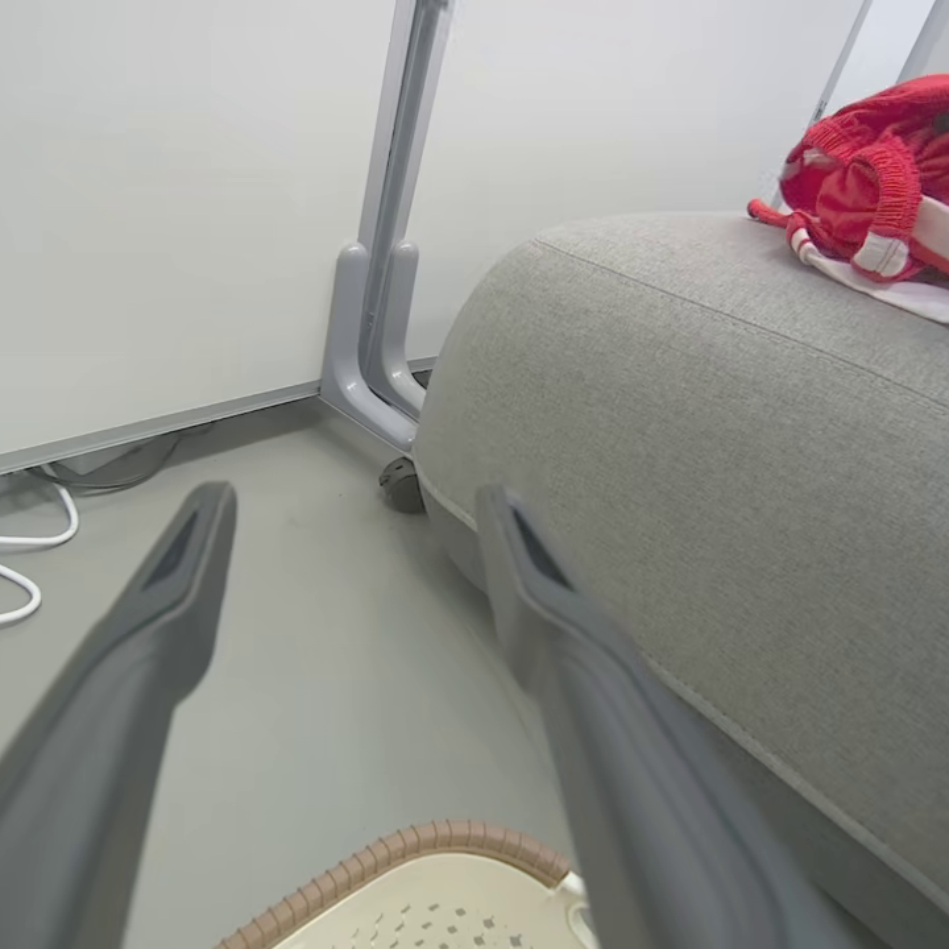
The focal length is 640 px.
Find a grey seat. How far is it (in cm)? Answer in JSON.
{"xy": [881, 516], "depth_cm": 30.2}
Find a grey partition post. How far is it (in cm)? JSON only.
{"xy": [371, 386], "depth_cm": 81.1}
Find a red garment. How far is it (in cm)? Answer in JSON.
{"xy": [874, 169], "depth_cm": 34.7}
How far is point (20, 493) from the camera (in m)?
0.628
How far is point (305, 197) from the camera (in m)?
0.623
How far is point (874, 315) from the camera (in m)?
0.340
